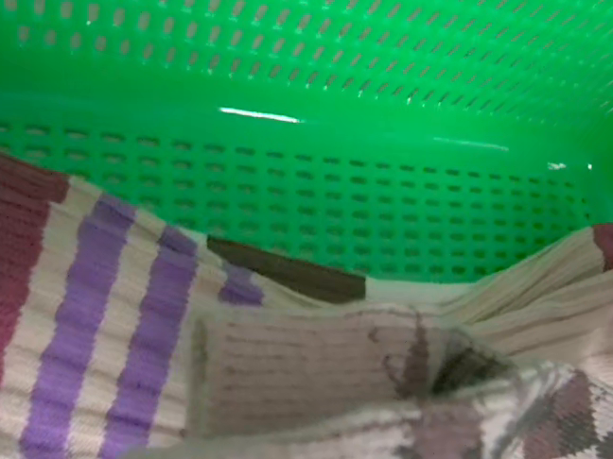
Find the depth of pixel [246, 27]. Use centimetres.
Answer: It's 20.0 centimetres away.
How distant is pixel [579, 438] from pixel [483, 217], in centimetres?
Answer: Close to 11.0 centimetres.
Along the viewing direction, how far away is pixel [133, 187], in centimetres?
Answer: The camera is 21.6 centimetres from pixel [133, 187].
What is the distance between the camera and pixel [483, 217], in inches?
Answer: Pixel [483, 217] sits about 10.8 inches away.
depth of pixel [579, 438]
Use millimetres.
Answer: 185 millimetres, roughly.
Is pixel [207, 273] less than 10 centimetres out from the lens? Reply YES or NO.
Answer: NO.
